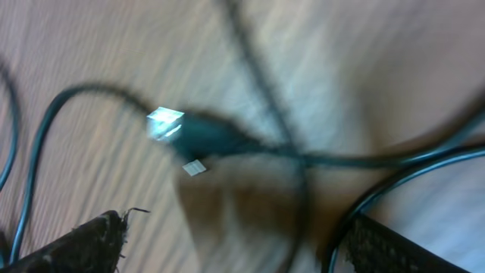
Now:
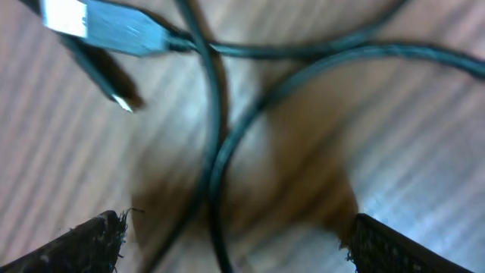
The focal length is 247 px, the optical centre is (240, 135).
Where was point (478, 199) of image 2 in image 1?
out of view
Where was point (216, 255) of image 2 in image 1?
out of view
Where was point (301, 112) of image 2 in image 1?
[335, 185]
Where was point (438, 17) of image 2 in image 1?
[465, 99]
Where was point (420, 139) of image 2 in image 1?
[462, 214]
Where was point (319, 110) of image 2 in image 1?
[352, 183]
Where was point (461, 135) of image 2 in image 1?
out of view
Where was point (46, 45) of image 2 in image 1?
[133, 131]
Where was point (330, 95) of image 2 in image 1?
[361, 171]
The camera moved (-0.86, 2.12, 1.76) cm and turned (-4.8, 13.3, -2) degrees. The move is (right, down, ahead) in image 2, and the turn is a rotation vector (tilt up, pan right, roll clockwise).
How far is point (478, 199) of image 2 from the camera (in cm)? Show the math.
Same point in image 1: out of view, so can't triangulate
Depth by eye ≈ 8.9 cm
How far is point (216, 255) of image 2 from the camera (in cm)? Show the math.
Same point in image 1: out of view, so can't triangulate
Depth by eye ≈ 10.7 cm
